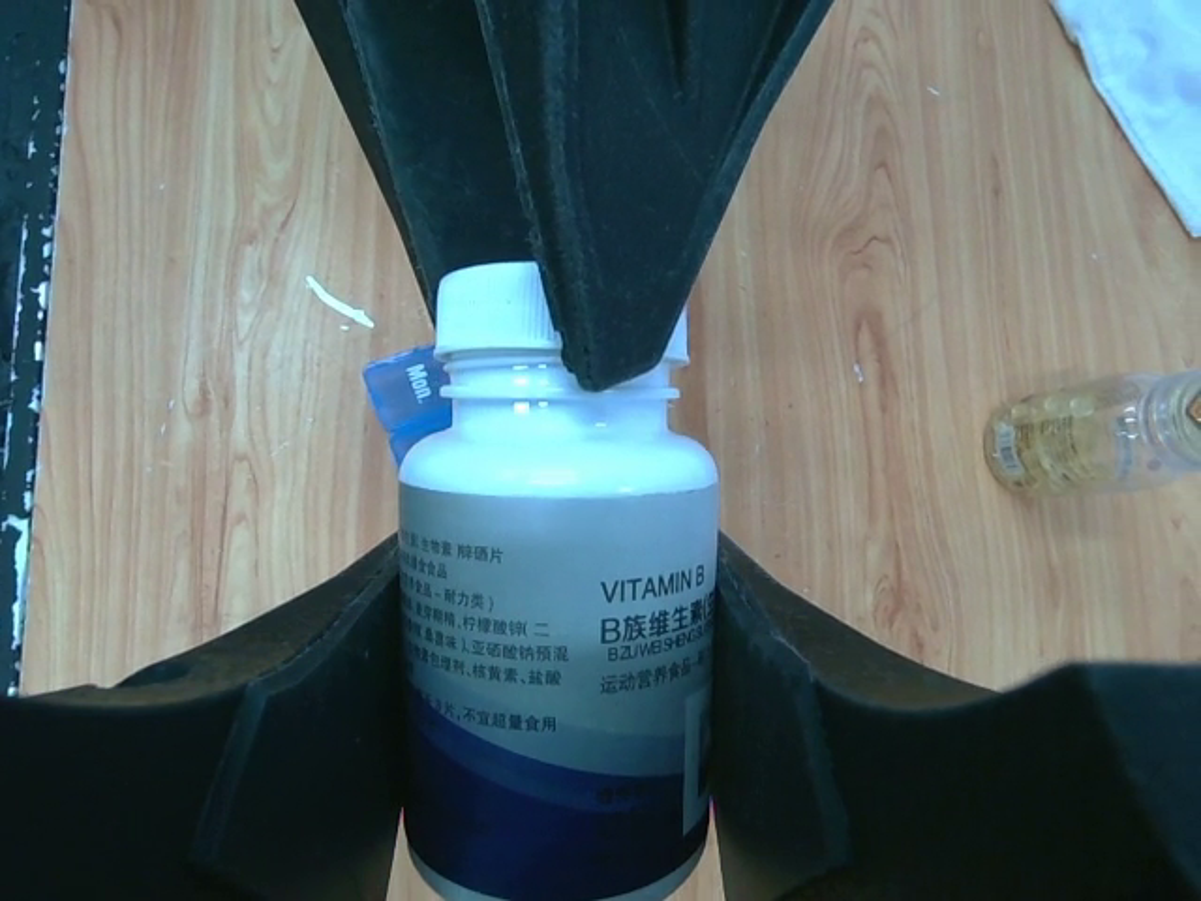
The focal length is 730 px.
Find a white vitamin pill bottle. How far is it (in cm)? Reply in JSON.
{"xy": [558, 641], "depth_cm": 9.3}
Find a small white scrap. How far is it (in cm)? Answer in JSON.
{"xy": [340, 306], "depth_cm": 30.9}
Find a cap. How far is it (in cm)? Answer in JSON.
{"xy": [492, 308], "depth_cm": 9.8}
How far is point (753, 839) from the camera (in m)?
0.090
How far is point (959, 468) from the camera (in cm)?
36.1
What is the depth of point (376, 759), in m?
0.106
